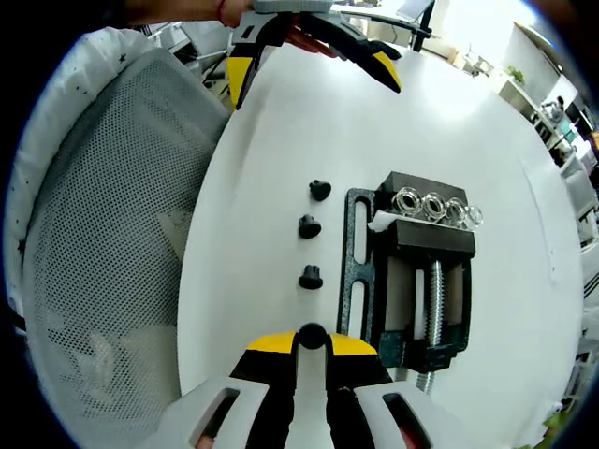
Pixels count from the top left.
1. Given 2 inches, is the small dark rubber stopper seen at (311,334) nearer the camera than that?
no
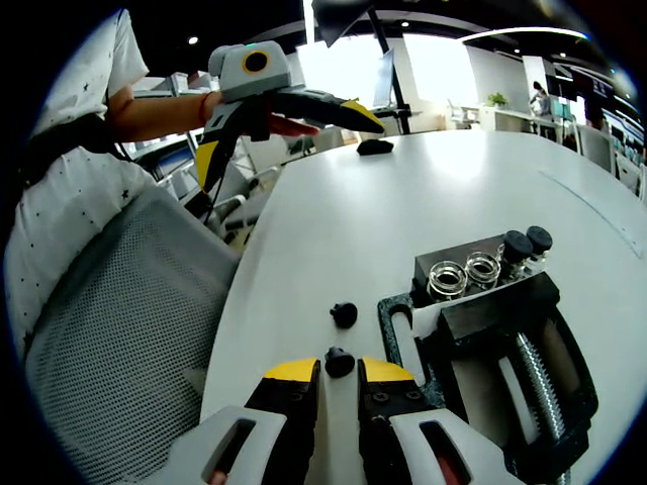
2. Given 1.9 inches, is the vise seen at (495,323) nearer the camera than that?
no
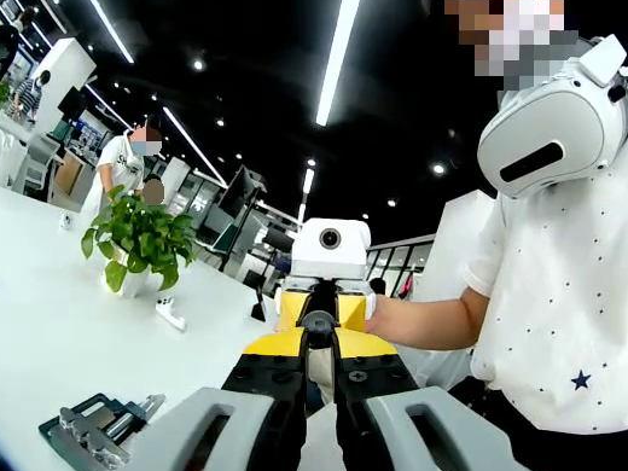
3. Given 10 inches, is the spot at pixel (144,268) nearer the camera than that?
no
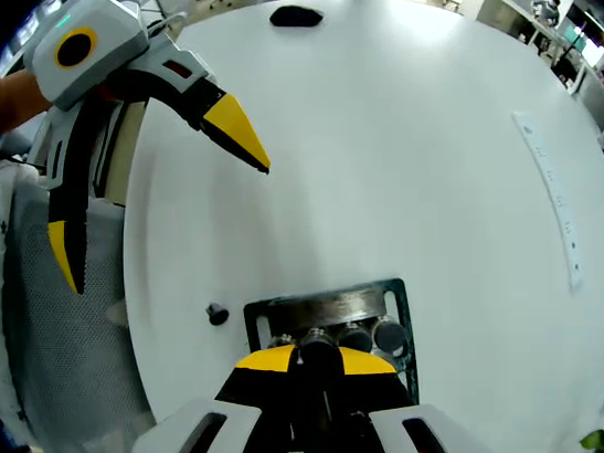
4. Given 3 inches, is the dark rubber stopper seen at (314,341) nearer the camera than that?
no
